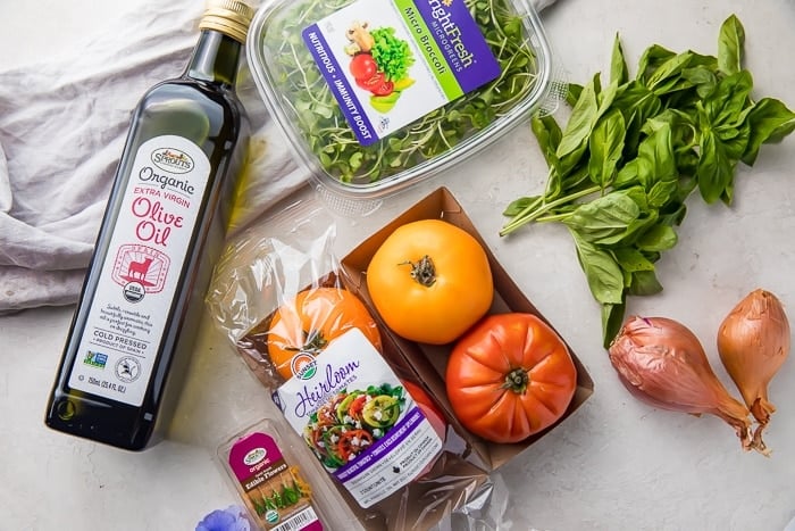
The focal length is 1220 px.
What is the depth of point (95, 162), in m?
0.806
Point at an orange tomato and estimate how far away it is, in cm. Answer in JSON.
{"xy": [510, 378], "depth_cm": 75.6}
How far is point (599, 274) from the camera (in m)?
0.805
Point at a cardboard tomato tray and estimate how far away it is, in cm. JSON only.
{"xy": [438, 354], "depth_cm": 81.5}
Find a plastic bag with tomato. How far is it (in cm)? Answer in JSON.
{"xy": [284, 293], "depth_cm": 80.1}
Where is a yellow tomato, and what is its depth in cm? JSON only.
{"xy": [431, 281], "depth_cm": 75.5}
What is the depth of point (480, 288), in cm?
76.2
